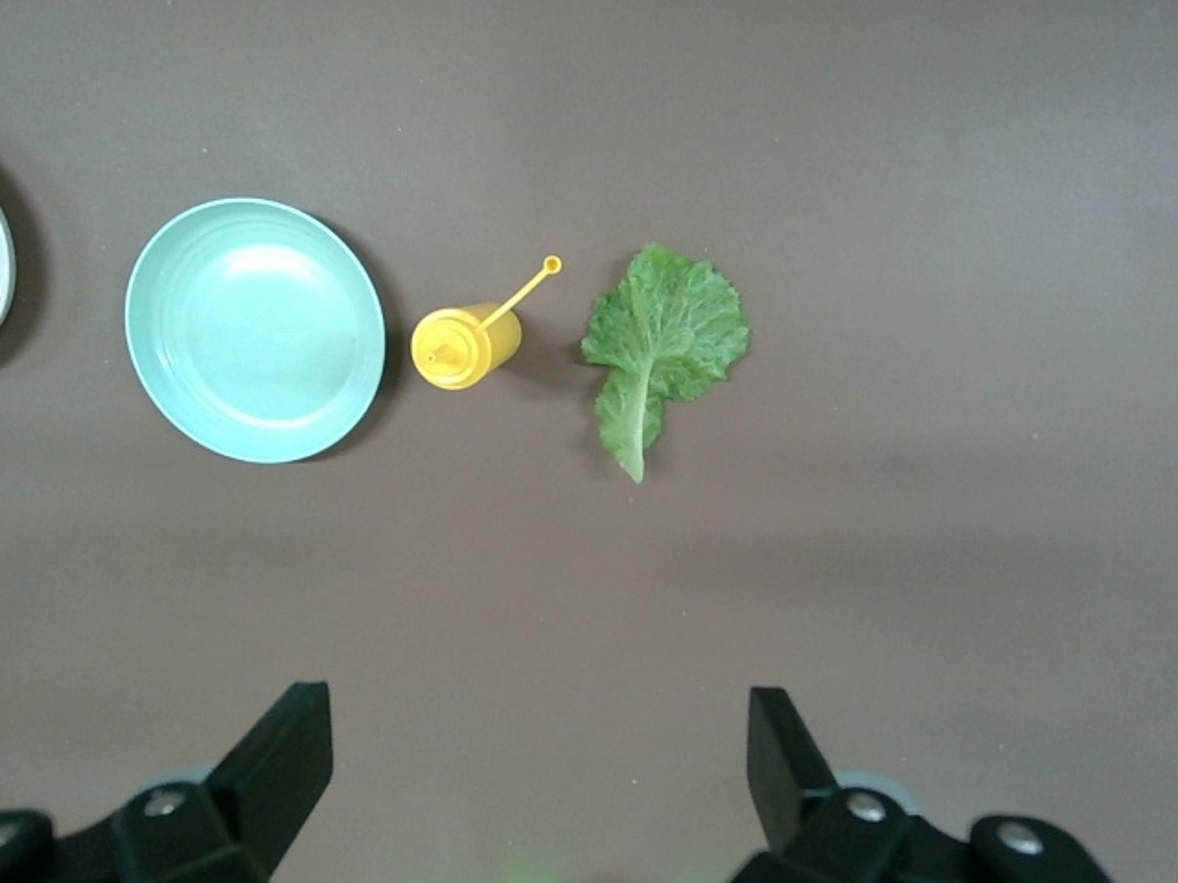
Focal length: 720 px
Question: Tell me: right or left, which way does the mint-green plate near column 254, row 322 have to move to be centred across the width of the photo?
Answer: right

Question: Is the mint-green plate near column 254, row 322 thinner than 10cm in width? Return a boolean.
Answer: false

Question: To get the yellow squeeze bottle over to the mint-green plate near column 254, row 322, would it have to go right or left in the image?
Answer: left

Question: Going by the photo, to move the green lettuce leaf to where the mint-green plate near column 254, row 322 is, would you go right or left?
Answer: left

